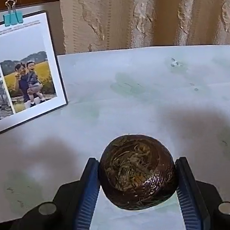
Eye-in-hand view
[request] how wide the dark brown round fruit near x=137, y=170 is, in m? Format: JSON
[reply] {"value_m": 0.037}
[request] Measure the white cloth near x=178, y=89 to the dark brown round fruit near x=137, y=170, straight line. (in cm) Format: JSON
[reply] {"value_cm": 30.3}
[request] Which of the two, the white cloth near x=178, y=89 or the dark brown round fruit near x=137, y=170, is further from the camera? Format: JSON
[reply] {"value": "white cloth"}
